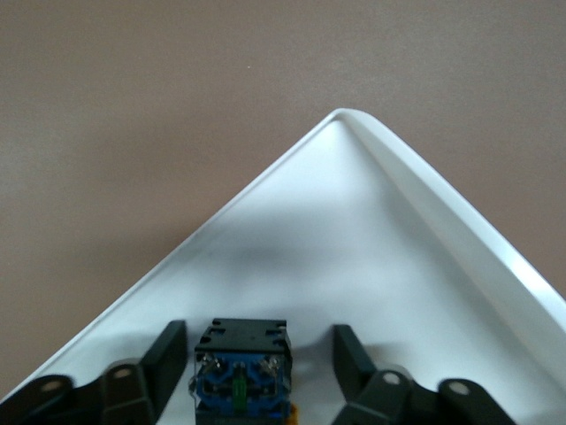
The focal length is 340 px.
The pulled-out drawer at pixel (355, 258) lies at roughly 6.6 inches from the camera.
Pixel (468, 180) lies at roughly 7.5 inches from the camera.
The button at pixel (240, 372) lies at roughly 5.3 inches from the camera.
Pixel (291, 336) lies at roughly 6.6 inches from the camera.
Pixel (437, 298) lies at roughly 6.6 inches from the camera.
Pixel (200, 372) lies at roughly 5.4 inches from the camera.
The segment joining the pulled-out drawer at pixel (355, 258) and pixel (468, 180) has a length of 3.3 inches.
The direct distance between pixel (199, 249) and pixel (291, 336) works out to 2.4 inches.
